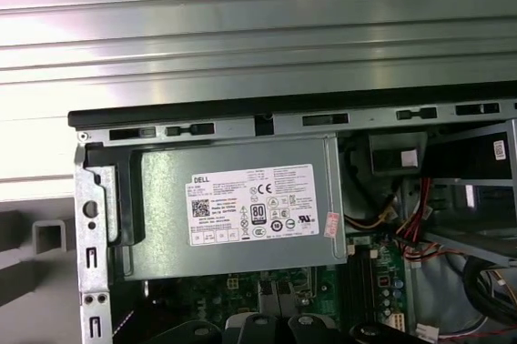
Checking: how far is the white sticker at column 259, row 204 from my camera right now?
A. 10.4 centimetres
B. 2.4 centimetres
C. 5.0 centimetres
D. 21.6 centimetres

D

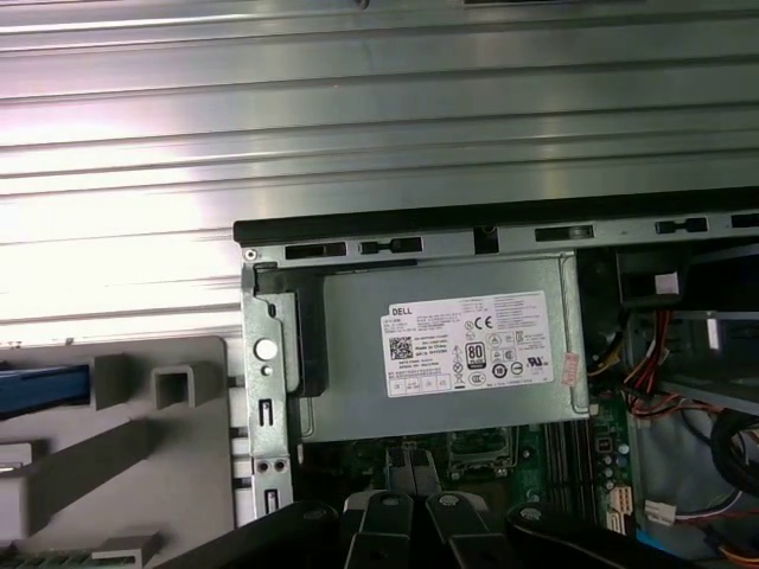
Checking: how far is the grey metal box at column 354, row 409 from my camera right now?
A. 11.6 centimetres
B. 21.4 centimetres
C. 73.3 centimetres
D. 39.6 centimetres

B

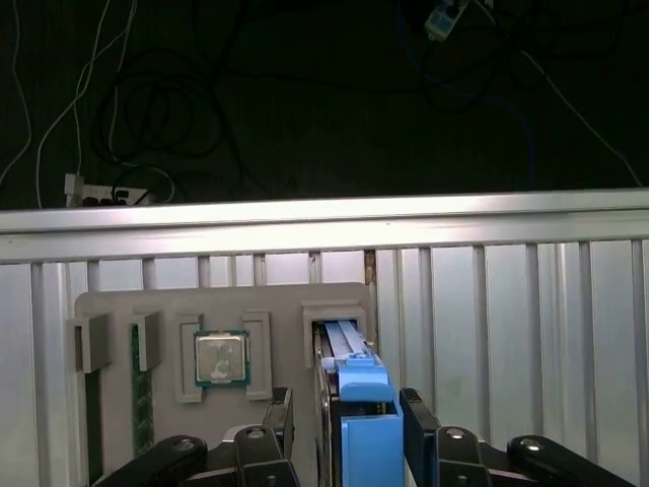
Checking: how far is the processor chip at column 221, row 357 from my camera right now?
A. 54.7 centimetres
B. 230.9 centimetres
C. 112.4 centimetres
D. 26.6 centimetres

D

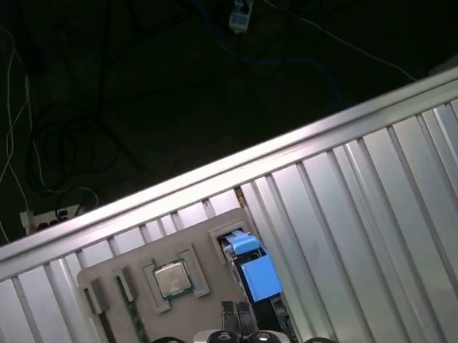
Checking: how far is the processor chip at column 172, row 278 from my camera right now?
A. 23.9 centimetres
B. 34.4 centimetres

B

